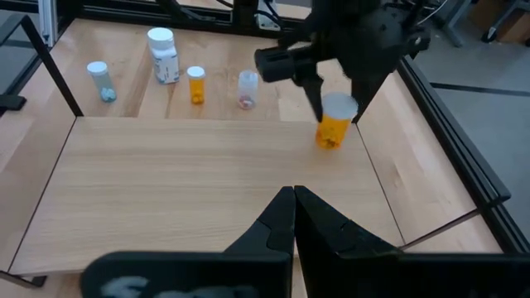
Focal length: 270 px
How far apart sideways are the gripper tips and the white cap at (340, 105), and in what direction (mm)? Reply in plain English.
Approximately 78 mm right.
How far past the fingertips, in the pointing direction, is the white cap at (340, 105) (mm)? Reply in plain English.
229 mm more.
